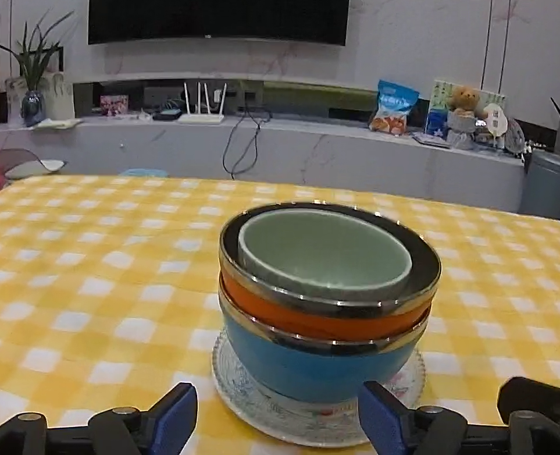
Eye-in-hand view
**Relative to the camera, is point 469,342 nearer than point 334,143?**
Yes.

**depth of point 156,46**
It's 1.92 meters away.

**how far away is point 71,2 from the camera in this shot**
1.82 meters, roughly.

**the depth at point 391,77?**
Somewhere near 1.91 meters.

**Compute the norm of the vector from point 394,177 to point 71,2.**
Roughly 1.81 meters.

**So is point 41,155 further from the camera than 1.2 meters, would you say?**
Yes.

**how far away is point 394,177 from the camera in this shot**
Roughly 1.84 meters.

